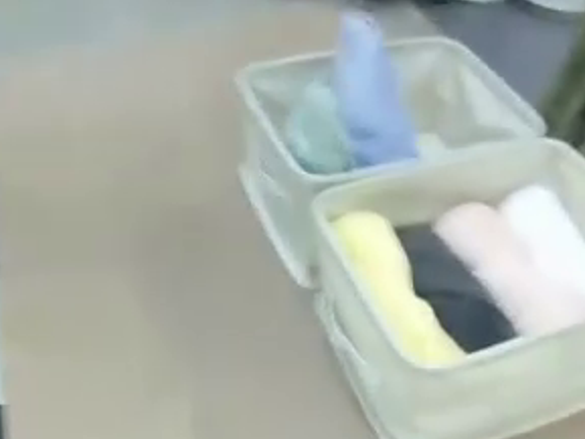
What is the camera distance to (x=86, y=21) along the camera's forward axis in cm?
316.5

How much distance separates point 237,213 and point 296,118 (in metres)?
0.171

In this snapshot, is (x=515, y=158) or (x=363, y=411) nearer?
(x=363, y=411)

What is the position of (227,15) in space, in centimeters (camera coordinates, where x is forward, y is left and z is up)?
(320.5, 27.6, 92.1)

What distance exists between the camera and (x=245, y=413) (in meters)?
0.638

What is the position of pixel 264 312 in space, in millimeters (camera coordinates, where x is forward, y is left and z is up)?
(729, 28, -93)

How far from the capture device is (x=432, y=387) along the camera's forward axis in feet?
1.725

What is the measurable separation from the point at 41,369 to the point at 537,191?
0.533 m

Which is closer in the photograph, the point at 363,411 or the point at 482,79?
the point at 363,411

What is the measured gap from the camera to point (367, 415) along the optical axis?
63.2 cm

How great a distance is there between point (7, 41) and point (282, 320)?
2.790m

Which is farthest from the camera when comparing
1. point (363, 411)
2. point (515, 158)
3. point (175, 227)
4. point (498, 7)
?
point (498, 7)

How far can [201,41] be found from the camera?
1153 millimetres

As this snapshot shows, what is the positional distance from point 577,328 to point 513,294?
0.109 metres

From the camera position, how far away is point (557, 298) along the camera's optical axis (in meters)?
0.640

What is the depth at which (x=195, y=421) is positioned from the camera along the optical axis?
632mm

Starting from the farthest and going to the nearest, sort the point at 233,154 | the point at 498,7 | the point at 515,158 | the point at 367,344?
the point at 498,7
the point at 233,154
the point at 515,158
the point at 367,344

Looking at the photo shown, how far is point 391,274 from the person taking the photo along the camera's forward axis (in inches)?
24.61

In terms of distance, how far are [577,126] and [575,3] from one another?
283.5cm

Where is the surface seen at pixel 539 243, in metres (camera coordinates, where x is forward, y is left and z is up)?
(0.700, -0.245, -0.020)

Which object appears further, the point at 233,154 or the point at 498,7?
the point at 498,7

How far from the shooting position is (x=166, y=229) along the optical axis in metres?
0.822

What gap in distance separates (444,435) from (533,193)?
11.41 inches
